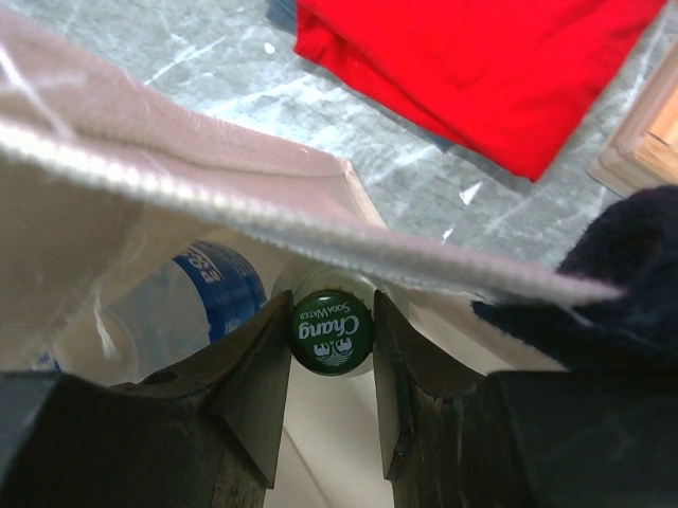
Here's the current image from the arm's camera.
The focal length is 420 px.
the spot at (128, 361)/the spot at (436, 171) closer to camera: the spot at (128, 361)
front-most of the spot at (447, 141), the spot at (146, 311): the spot at (146, 311)
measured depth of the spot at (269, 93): 11.7 inches
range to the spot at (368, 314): 4.7 inches
